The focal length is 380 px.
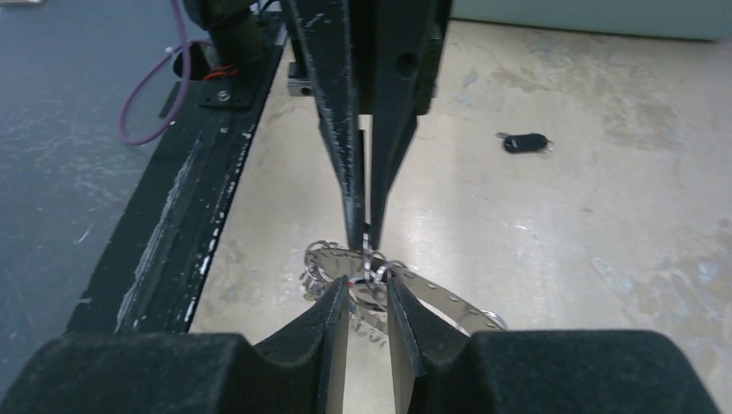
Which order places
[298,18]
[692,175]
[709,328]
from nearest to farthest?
[298,18], [709,328], [692,175]

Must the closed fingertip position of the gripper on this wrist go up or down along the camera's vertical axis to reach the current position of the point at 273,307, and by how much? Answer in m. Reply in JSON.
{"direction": "down", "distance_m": 0.062}

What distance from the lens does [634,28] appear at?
47.8 cm

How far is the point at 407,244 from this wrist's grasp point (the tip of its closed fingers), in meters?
0.222

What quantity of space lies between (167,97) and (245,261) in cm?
27.4

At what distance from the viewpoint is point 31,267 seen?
37.4 centimetres

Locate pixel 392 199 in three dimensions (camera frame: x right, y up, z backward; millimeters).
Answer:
(20, 13, -395)

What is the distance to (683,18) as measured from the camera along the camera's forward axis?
45.4cm

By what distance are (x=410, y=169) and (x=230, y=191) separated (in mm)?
199

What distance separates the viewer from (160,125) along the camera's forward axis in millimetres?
436

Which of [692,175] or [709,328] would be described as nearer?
[709,328]

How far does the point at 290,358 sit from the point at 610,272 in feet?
1.168

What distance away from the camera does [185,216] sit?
0.397 m

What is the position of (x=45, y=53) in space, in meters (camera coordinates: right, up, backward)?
(-0.491, 0.237, -0.556)

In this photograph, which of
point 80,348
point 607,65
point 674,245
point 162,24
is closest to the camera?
point 80,348

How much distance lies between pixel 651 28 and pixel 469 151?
0.304m

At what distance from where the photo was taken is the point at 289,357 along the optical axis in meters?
0.072

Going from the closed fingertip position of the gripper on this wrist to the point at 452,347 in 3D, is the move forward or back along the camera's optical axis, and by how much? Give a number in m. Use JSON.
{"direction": "back", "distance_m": 0.068}

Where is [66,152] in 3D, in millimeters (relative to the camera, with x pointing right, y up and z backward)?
(-373, 73, -451)

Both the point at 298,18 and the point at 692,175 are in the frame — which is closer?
the point at 298,18

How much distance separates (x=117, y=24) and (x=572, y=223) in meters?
0.705

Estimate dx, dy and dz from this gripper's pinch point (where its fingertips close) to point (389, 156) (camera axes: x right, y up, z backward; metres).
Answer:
(0.009, 0.049, -0.007)

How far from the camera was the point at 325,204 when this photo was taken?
39.8 cm

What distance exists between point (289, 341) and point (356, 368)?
0.829 feet

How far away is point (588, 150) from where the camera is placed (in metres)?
0.408

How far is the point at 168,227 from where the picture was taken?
39.1 cm

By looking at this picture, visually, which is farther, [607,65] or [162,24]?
[162,24]
